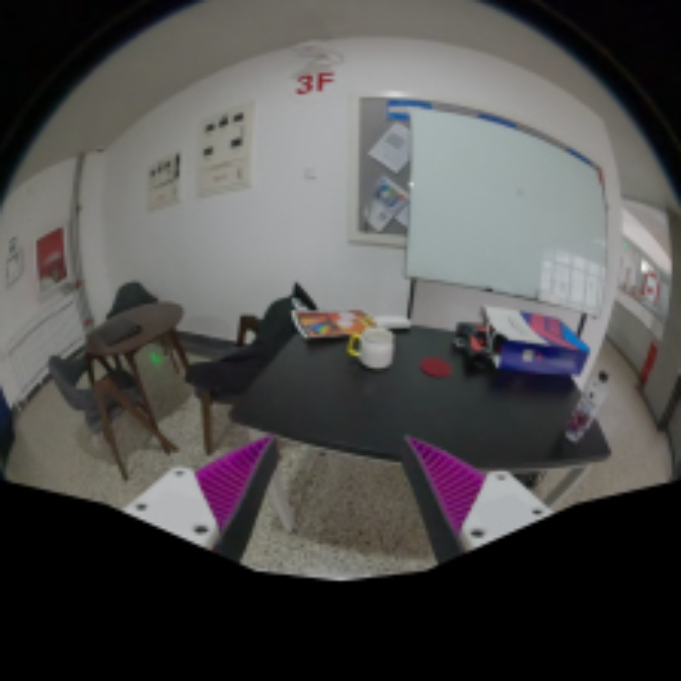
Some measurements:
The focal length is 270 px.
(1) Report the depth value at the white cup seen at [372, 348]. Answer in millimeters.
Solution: 684 mm
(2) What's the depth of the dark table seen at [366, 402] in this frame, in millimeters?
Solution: 594 mm
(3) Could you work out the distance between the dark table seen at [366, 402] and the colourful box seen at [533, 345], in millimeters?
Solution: 560 mm
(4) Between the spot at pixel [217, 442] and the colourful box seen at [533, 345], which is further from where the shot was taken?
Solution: the spot at pixel [217, 442]
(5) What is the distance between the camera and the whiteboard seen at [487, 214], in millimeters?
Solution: 981 mm
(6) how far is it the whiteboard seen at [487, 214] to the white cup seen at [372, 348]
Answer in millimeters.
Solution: 891 mm
